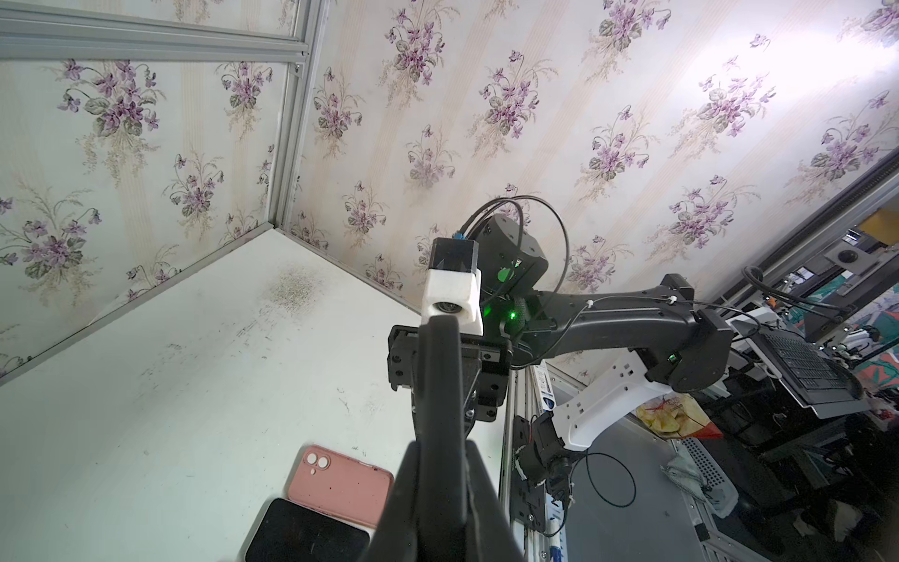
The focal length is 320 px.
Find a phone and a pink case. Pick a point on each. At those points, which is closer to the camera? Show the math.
Phone: at (298, 533), depth ≈ 41.9 cm
Pink case: at (344, 490), depth ≈ 48.1 cm
Compare the depths: 41.9 < 48.1
Closer to the camera: phone
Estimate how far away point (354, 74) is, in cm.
67.4
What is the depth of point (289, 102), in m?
0.702
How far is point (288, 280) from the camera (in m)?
0.715
